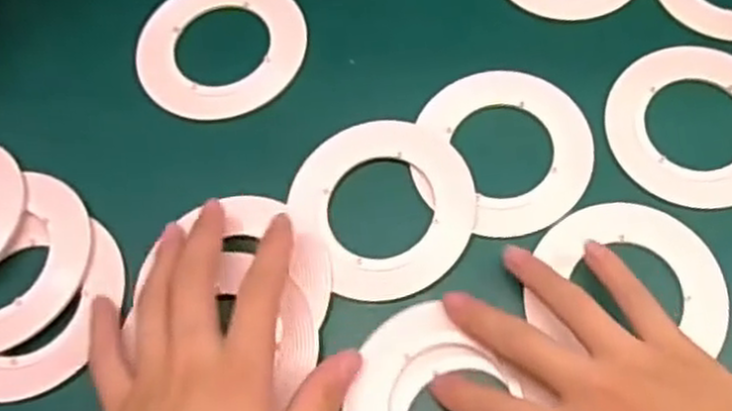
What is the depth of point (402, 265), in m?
0.42
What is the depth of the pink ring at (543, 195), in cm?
43.3
